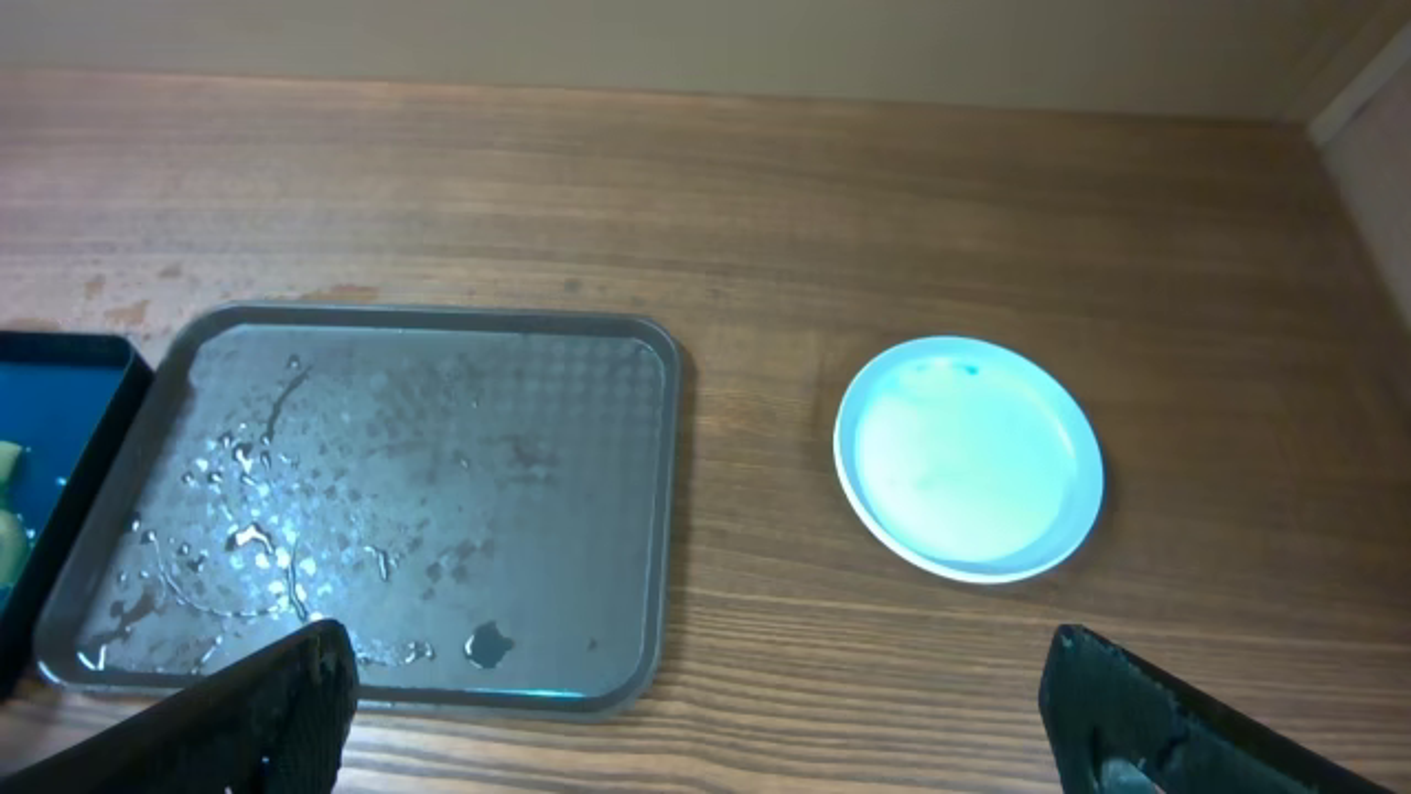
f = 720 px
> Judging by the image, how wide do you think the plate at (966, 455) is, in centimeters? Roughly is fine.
19cm
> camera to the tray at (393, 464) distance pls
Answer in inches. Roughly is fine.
21in
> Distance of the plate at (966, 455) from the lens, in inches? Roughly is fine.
21in
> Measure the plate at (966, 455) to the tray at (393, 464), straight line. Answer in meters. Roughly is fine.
0.42m
